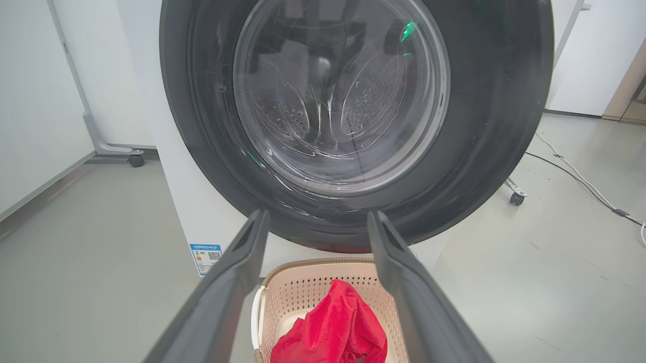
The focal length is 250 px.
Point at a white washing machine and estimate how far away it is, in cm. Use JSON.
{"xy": [391, 72], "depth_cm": 38.6}
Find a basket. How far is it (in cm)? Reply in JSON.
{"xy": [294, 288], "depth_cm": 50.2}
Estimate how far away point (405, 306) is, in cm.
6.8
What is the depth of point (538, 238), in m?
0.828
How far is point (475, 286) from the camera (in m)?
0.645
